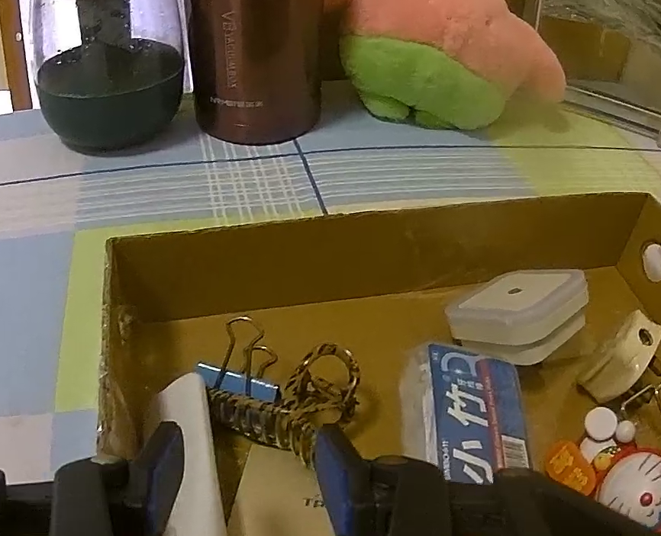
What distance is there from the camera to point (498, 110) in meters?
0.484

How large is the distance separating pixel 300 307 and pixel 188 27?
0.838ft

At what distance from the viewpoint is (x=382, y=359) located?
304 millimetres

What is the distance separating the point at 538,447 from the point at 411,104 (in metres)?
0.317

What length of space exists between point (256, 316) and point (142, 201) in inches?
5.61

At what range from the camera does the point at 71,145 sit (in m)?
0.442

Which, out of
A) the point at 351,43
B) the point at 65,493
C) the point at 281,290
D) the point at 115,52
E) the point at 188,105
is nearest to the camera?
the point at 65,493

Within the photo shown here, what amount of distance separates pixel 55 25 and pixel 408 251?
1.012ft

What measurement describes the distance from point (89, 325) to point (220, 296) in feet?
0.261

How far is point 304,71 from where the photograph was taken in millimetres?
446

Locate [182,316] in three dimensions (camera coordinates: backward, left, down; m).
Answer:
(-0.308, 0.082, 0.027)

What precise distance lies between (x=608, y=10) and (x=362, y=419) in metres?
0.502

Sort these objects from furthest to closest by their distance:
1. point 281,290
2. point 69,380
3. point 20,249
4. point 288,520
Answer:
point 20,249, point 281,290, point 69,380, point 288,520

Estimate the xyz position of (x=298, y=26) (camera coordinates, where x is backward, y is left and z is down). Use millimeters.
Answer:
(-418, 20, -189)

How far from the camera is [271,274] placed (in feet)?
1.004

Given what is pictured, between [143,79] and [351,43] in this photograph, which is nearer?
[143,79]

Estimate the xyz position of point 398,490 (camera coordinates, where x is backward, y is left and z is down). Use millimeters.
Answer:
(-93, -13, 38)

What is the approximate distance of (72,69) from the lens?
392mm

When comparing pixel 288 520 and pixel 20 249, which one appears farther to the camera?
pixel 20 249

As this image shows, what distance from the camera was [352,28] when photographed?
0.460 meters

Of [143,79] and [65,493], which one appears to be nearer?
[65,493]

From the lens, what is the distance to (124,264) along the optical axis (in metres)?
0.274

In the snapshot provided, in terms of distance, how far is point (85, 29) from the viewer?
37.8cm
